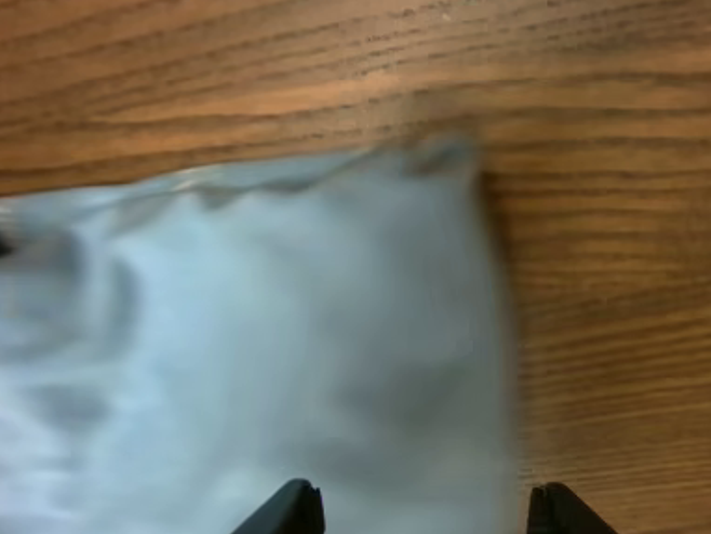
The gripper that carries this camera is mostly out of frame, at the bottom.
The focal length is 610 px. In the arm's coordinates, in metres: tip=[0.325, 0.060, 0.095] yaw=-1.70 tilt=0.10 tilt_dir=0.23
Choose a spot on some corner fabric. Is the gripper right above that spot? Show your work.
Corner fabric: pixel (181, 339)
Going straight down, the gripper lands at: (436, 298)
Error right in the image ≈ -0.085 m
Error up in the image ≈ -0.017 m
Image right, in the arm's axes = (cos(yaw), sin(yaw)) = (cos(-1.70), sin(-1.70)) = (-0.129, -0.992)
Image up, in the arm's axes = (-sin(yaw), cos(yaw)) = (0.992, -0.129)
Move = error right * image right + error up * image up = -0.085 * (-0.129, -0.992) + (-0.017) * (0.992, -0.129) = (-0.006, 0.087) m
Goal = tip + move = (0.325, 0.060) + (-0.006, 0.087) = (0.319, 0.147) m
Length of the move = sqrt((-0.006)^2 + 0.087^2) = 0.087 m
Lined up (within 0.02 m)? 0.087 >= 0.02, so no
